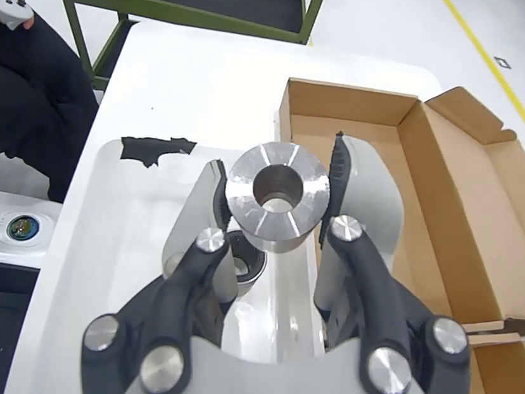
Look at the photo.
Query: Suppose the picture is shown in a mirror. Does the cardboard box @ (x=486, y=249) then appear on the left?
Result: Yes
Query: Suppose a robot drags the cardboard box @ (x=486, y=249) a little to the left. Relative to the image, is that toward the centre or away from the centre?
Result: Toward the centre
